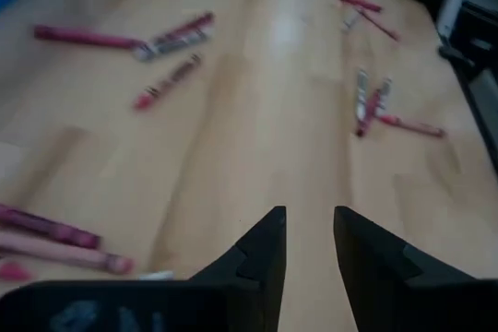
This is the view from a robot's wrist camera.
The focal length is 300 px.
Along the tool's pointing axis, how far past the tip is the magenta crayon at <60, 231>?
4.6 centimetres.
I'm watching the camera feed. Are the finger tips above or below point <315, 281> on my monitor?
Above.
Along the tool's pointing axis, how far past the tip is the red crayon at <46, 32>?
16.4 centimetres.
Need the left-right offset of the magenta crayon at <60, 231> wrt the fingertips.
13.7 centimetres left.
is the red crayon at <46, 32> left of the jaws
Yes.
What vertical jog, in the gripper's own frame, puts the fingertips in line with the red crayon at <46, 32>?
7.7 centimetres up.
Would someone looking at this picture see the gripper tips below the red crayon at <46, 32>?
Yes.
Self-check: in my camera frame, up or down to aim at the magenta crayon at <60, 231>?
Down.
